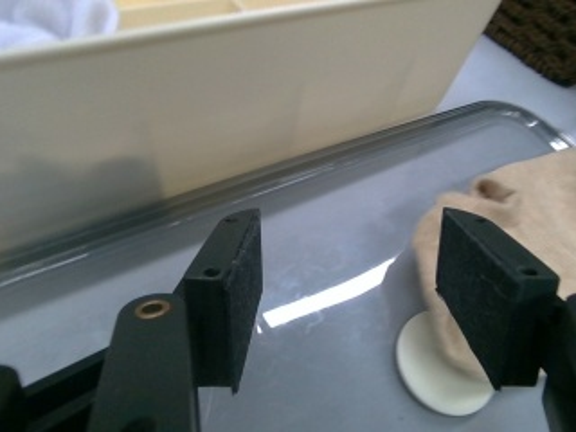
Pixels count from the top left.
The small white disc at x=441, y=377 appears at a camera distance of 127 mm.
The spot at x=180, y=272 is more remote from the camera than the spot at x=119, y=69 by 41 mm.
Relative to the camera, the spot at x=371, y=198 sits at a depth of 176 mm.
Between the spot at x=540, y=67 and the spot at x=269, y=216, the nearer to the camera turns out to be the spot at x=269, y=216.
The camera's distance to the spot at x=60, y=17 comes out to 134 mm.
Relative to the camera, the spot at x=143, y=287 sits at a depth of 142 mm.
